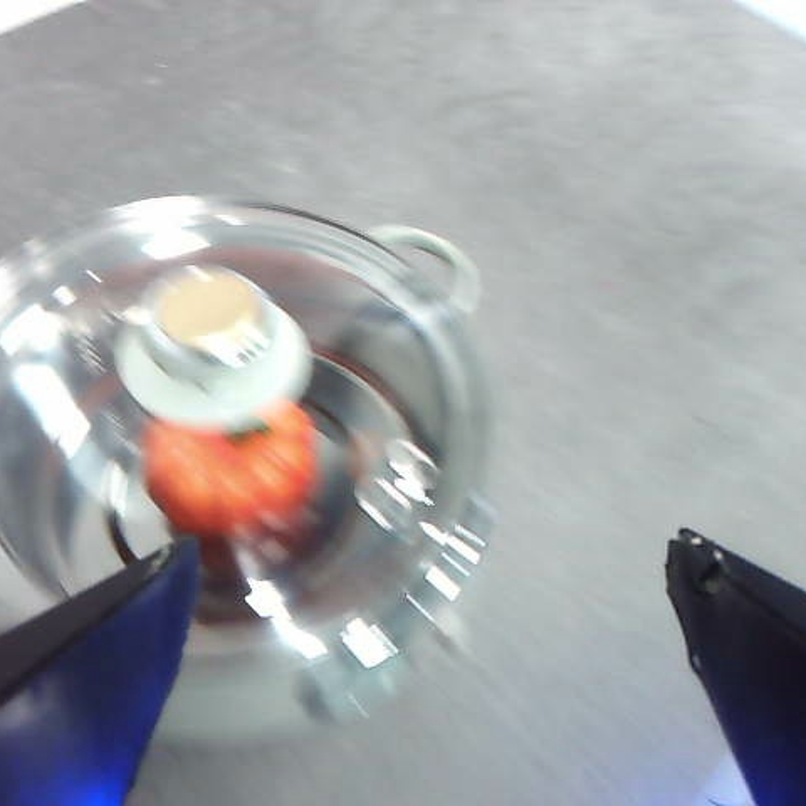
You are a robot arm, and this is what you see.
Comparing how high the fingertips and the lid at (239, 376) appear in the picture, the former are lower.
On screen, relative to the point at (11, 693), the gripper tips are higher.
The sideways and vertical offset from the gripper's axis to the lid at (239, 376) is 0.075 meters left and 0.021 meters down.
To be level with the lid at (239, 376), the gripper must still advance 0.162 meters.
